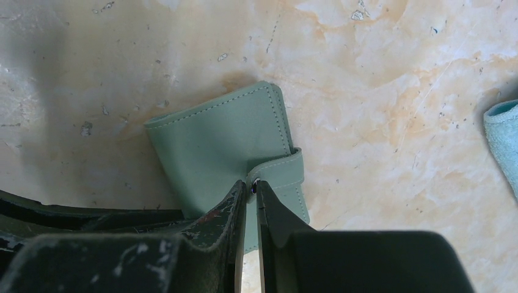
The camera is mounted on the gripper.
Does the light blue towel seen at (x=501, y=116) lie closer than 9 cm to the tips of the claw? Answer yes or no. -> No.
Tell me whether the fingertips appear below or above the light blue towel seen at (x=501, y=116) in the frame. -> Below.
